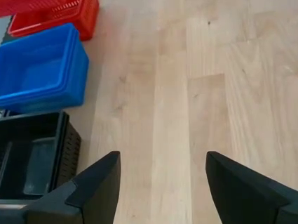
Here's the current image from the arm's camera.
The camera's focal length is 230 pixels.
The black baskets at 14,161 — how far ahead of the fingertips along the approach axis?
Approximately 21.2 cm.
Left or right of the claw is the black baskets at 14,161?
Going by the photo, left.
